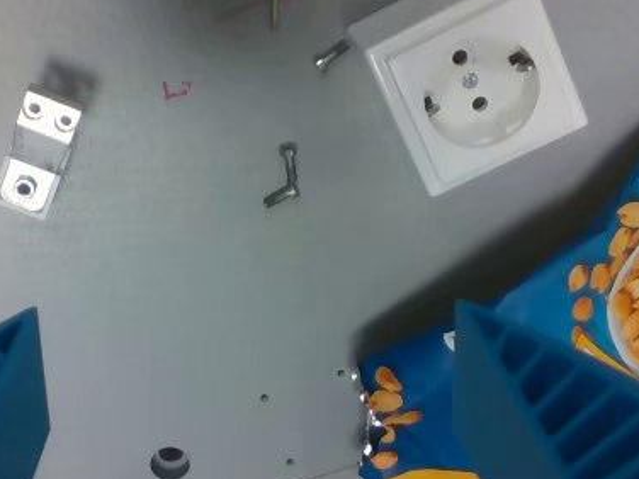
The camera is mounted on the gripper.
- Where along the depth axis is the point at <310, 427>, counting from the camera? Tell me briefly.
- Estimated at 0.483 m.
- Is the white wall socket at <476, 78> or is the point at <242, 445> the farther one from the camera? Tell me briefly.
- The point at <242, 445> is further.
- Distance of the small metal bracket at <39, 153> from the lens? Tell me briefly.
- Estimated at 0.397 m.
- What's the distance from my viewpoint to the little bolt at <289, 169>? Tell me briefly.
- Somewhere near 0.428 m.
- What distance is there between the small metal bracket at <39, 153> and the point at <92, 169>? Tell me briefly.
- 0.030 m or so.
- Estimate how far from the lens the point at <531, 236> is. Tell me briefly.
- Around 0.453 m.
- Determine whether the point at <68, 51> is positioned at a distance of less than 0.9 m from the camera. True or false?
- True
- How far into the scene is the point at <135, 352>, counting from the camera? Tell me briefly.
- Somewhere near 0.459 m.
